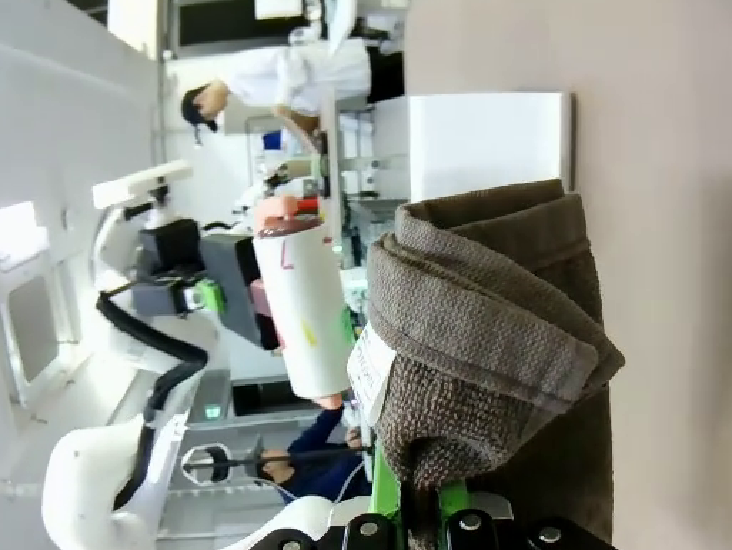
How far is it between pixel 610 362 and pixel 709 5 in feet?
0.594

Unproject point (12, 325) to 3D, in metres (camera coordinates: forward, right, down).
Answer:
(2.283, -1.858, 0.226)

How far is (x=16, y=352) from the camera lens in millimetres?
2289

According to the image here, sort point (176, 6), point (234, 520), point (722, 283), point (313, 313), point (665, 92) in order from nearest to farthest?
point (722, 283) → point (665, 92) → point (313, 313) → point (234, 520) → point (176, 6)

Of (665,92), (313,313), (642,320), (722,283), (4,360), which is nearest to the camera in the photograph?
(722,283)

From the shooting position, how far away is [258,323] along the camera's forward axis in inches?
14.71

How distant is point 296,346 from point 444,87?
1.269 feet

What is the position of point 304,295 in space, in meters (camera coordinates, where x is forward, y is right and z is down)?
(0.306, -0.036, 0.012)

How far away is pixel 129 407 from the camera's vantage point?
3711 millimetres

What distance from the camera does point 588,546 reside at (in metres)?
0.085

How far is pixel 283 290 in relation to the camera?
306mm

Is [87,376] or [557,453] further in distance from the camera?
[87,376]

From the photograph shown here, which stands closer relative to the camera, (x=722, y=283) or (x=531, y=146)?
(x=722, y=283)

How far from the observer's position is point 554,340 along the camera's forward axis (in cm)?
10.5

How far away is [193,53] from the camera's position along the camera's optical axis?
4.987m

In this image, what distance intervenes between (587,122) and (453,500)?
0.267 metres

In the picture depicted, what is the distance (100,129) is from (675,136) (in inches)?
167.12

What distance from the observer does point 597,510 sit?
0.125 metres

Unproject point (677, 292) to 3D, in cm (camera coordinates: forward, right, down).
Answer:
(22.5, 15.3, 0.6)

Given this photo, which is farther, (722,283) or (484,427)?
(722,283)

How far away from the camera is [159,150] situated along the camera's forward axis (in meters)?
5.029

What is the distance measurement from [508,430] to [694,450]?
0.174 metres

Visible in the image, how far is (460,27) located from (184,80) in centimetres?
524.0
